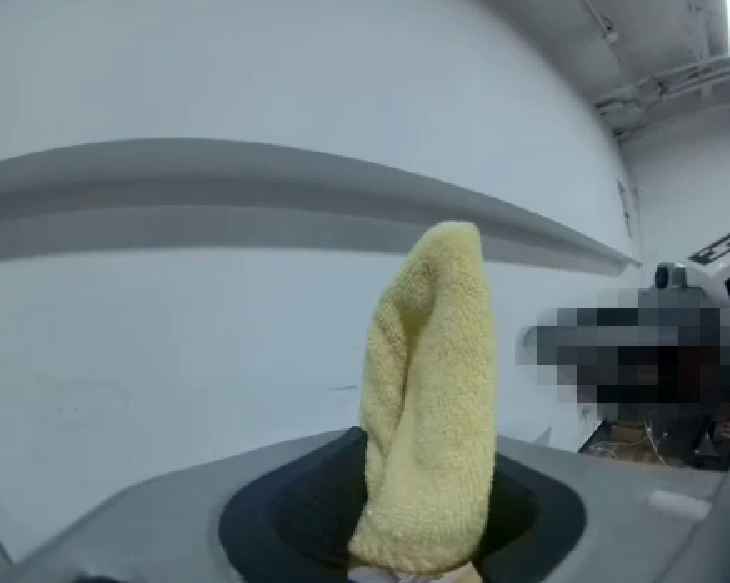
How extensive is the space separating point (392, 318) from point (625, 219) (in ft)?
9.245

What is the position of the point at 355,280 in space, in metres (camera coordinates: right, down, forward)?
(-0.023, -0.027, 0.633)

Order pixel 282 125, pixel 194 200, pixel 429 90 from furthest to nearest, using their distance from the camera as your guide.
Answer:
pixel 429 90 → pixel 194 200 → pixel 282 125

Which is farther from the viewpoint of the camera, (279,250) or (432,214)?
(432,214)

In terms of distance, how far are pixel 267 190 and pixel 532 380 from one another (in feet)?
3.870

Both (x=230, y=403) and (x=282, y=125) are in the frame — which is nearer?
(x=282, y=125)

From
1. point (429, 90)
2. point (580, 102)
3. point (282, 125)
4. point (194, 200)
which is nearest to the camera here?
point (282, 125)

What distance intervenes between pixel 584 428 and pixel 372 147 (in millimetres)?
1987

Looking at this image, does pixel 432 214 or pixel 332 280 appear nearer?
pixel 332 280

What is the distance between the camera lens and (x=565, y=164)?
960 mm

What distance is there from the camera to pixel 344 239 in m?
0.628

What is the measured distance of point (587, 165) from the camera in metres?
1.143

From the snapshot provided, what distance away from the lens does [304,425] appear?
21.73 inches

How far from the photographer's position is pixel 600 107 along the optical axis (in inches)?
63.20

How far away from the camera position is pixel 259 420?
0.516m

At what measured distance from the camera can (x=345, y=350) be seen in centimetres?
61.0

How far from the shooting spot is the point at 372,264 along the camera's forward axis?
65.5 cm

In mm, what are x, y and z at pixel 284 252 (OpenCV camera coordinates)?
(-184, -89, 569)

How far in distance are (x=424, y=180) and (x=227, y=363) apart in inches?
23.94

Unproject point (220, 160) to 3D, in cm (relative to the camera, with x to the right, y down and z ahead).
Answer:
(-28.6, -25.6, 44.3)

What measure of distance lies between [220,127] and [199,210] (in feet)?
0.630

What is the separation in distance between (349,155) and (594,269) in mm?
1821

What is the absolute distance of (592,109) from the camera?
1533 millimetres
